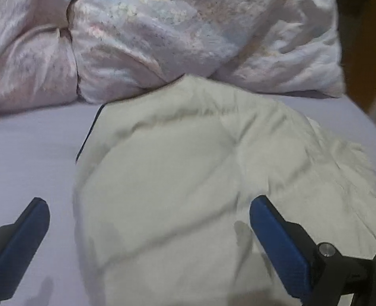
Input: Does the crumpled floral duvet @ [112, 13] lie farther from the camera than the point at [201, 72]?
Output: no
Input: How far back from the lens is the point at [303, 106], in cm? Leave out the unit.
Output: 42.8
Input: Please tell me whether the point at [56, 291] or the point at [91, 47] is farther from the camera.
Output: point at [91, 47]
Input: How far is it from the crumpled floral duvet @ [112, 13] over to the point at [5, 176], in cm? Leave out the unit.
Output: 24.1
